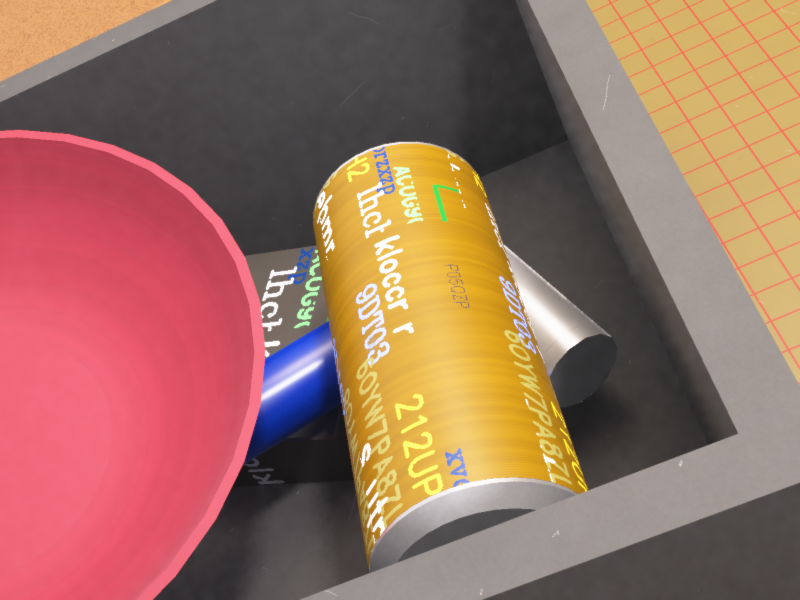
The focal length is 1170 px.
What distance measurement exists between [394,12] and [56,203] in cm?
13.3

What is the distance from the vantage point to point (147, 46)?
1.307 ft

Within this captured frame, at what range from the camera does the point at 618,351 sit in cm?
38.3

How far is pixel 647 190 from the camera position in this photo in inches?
10.23

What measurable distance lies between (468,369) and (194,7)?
19.0 centimetres

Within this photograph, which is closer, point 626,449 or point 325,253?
point 325,253

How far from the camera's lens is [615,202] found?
304mm

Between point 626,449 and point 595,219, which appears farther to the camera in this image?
point 595,219

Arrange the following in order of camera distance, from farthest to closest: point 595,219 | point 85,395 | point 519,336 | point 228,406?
point 595,219
point 85,395
point 228,406
point 519,336

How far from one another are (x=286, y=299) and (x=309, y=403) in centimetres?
7.2

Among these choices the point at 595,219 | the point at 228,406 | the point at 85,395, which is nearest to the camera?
the point at 228,406

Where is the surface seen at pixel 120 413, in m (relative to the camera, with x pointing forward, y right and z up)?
(0.347, -0.083, -0.034)

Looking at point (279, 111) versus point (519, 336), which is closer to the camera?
point (519, 336)

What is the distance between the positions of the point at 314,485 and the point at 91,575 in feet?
0.33

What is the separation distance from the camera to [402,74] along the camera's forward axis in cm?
42.4

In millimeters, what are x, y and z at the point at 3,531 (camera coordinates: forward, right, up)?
(329, -112, -65)

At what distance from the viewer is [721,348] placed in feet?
0.74

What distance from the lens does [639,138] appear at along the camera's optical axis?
271mm

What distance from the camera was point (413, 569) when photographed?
0.724 ft

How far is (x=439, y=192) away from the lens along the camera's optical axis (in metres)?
0.32

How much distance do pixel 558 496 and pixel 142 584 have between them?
0.357 ft

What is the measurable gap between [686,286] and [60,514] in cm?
19.1

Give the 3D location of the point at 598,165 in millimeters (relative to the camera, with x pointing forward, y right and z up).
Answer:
(312, 53, 36)
